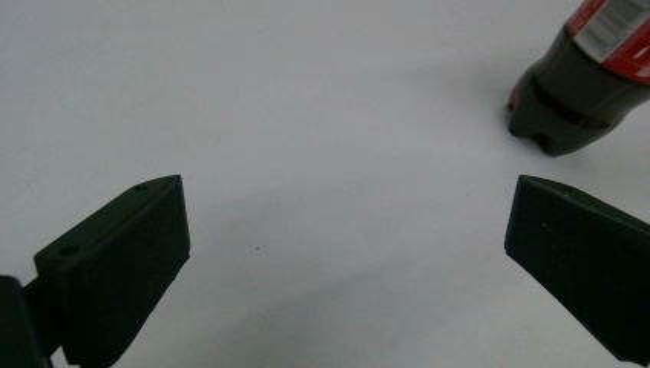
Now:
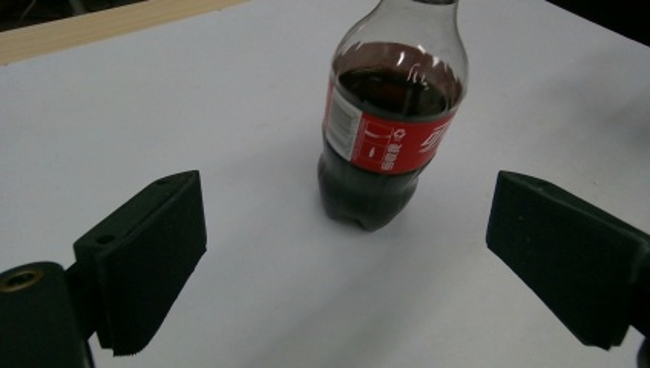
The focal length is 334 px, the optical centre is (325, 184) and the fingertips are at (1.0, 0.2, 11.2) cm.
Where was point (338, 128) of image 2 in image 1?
[607, 23]
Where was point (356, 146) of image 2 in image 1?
[624, 44]
